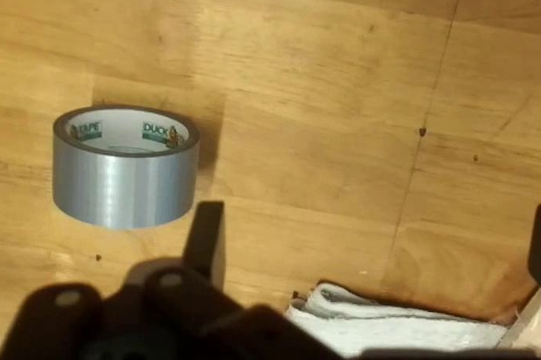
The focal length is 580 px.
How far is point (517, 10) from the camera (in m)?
0.368
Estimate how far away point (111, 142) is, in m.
0.409
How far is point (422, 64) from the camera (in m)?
0.386
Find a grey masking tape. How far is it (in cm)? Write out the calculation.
Location: (128, 189)
Opposite edges: (53, 167), (196, 167)
Size in the image = 196 - 53 = 143 px
Real size ~ 8.6 cm
Depth = focal length * real size / size in the image = 580 * 8.6 / 143 = 34.9 cm
